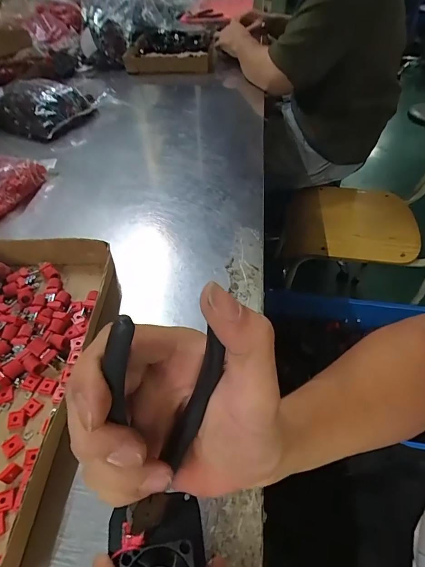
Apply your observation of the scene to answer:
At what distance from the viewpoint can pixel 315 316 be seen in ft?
3.425

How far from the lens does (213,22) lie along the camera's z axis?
1290 millimetres

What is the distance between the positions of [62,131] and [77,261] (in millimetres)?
404

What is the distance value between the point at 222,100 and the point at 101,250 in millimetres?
597

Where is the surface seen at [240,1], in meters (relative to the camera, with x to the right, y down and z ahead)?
(0.109, -1.101, 1.398)

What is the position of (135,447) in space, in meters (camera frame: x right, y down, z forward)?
(-0.031, 0.067, 0.146)

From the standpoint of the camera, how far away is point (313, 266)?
147.0 cm

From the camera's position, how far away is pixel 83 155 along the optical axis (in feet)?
2.169

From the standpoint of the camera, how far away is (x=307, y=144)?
3.459 feet

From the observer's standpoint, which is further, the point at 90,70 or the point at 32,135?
the point at 90,70

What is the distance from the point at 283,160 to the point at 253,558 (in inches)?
39.95

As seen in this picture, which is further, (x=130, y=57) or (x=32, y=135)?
(x=130, y=57)

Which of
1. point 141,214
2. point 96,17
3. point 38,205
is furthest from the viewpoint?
point 96,17

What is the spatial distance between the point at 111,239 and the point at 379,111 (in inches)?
36.38

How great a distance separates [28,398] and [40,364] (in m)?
0.029

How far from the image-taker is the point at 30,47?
88.6 centimetres

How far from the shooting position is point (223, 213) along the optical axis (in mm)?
486

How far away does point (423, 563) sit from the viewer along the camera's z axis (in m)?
0.324

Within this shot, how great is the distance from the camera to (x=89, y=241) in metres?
0.398

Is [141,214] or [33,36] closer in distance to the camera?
[141,214]

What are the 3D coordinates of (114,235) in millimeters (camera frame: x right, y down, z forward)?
(-126, -62, 460)

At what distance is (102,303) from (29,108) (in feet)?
1.737

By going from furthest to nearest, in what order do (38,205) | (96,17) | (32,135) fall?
(96,17) → (32,135) → (38,205)
